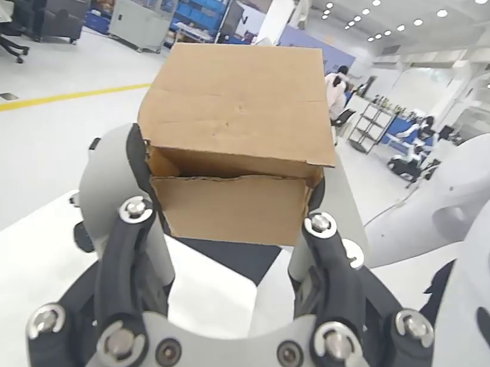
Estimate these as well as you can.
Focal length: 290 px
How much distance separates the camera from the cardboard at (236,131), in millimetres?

roughly 114 mm

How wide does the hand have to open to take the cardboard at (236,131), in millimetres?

roughly 73 mm

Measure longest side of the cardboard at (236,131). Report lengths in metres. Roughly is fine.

roughly 0.10 m

